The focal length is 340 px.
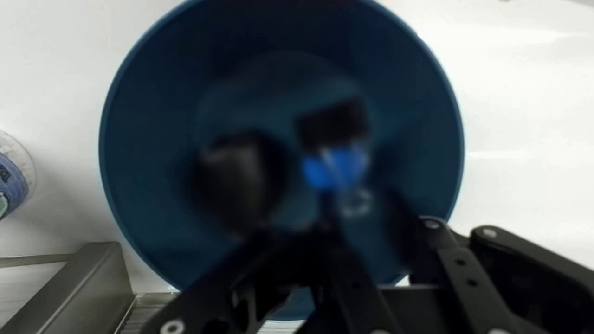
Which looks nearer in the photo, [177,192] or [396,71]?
[396,71]

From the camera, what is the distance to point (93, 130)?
22.7 cm

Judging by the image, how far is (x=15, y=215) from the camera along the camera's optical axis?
0.248 m

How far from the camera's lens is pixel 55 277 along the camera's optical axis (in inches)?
8.57

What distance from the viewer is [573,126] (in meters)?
0.235

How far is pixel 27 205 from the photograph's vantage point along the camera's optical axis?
245 mm

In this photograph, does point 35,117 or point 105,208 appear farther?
point 105,208

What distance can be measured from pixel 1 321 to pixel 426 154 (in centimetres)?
31.9

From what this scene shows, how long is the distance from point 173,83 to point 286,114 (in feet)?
0.239

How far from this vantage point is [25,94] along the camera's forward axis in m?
0.217

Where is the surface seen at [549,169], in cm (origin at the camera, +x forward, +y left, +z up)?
(24.7, -18.1, 0.0)

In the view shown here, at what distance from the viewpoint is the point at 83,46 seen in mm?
208

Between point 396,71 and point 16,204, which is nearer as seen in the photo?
point 396,71

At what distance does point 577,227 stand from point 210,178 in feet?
0.918

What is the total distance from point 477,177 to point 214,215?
0.187m

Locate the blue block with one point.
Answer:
(337, 168)

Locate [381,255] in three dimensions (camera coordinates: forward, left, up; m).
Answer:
(0.222, -0.053, -0.056)

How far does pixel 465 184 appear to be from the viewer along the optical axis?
25.0 cm
